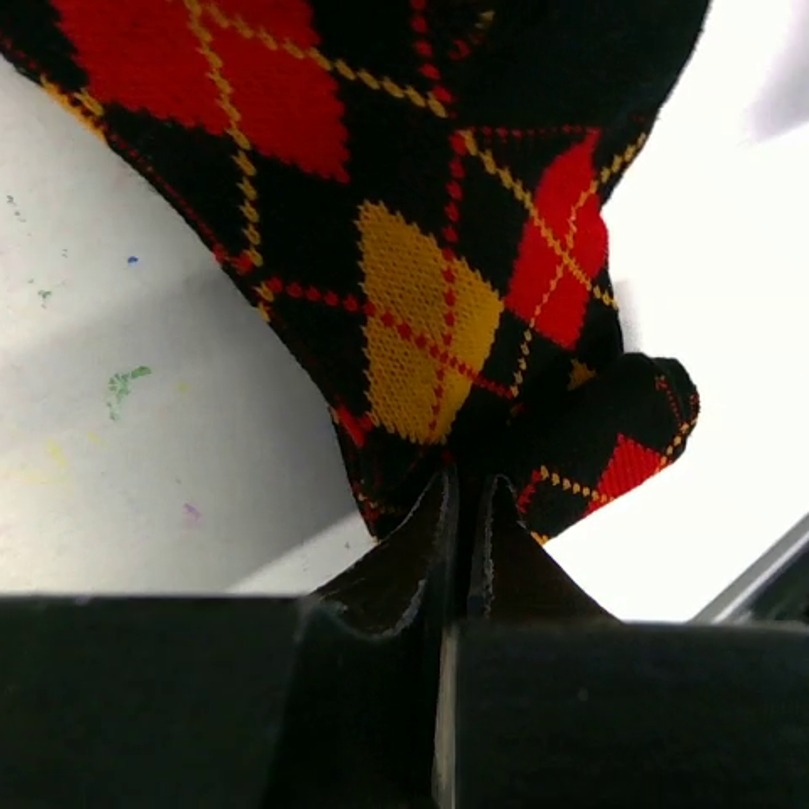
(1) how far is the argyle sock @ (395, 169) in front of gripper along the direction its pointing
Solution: Around 0.012 m to go.
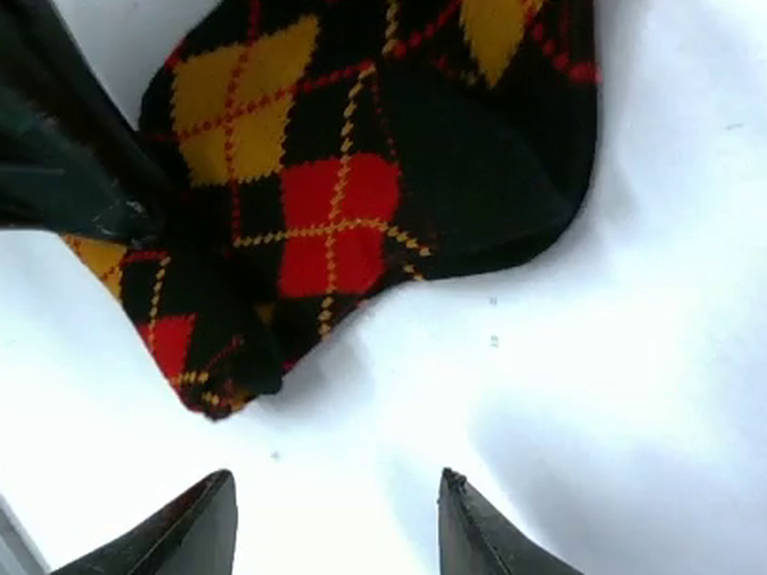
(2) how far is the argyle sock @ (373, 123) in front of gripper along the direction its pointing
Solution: Around 0.067 m to go.
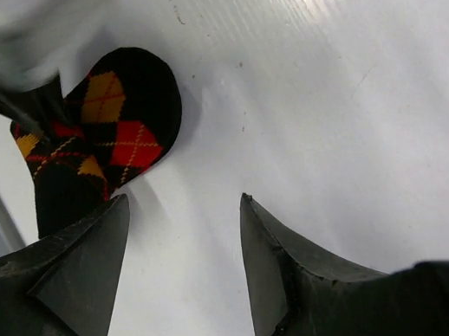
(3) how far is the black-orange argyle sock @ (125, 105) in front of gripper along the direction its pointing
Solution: Around 0.091 m to go.
